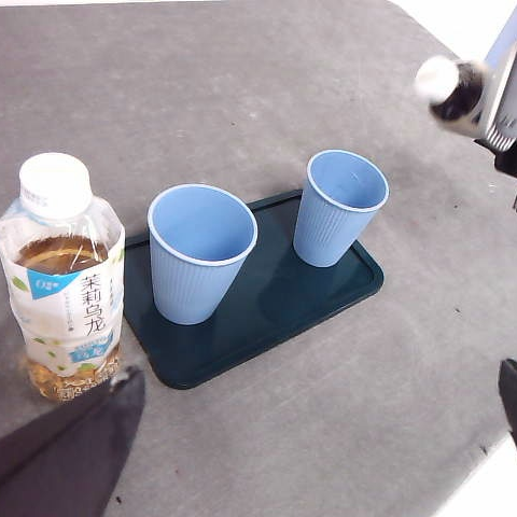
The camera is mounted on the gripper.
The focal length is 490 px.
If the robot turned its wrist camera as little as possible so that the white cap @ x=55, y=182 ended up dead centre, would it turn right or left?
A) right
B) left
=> B)
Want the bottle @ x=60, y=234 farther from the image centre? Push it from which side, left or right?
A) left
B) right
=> B)
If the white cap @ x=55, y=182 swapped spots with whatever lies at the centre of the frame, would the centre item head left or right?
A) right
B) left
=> B)
